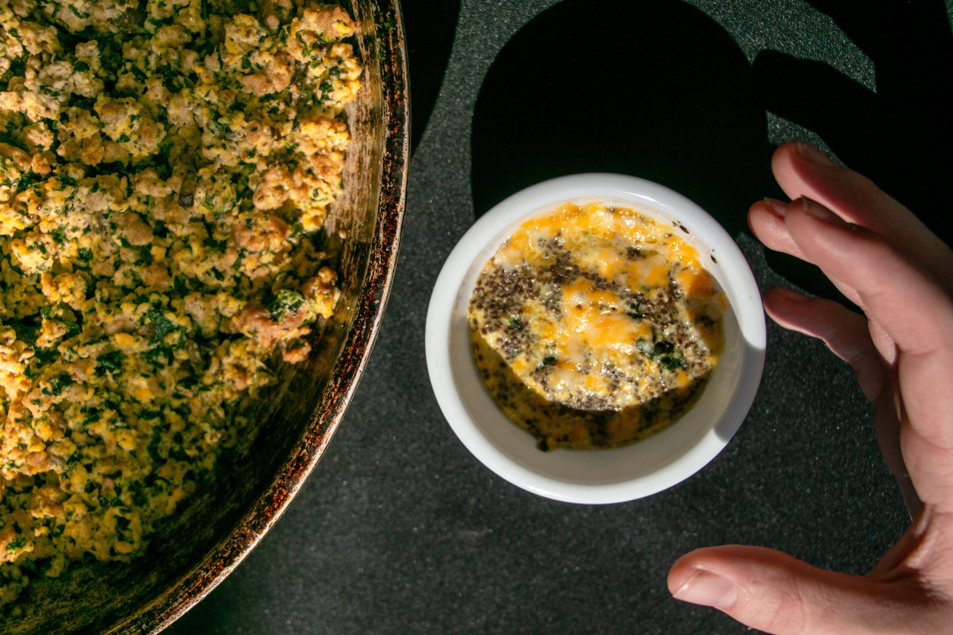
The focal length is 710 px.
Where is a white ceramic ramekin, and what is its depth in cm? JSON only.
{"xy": [600, 463], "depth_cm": 19.2}
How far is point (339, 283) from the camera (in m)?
0.189
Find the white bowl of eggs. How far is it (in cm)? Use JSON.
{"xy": [594, 337], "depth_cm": 18.9}
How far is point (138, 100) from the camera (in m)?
0.190
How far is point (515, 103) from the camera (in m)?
0.224
